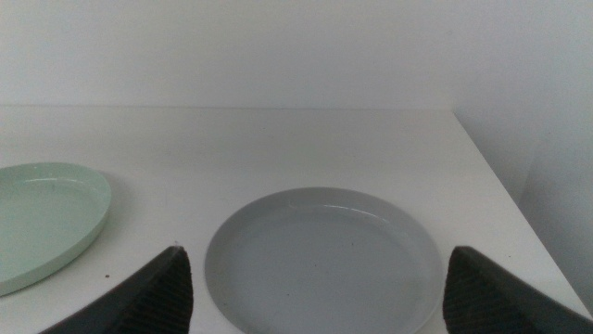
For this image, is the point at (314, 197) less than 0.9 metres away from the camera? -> yes
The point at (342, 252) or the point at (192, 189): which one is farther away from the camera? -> the point at (192, 189)
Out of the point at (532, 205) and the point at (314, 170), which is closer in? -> the point at (314, 170)
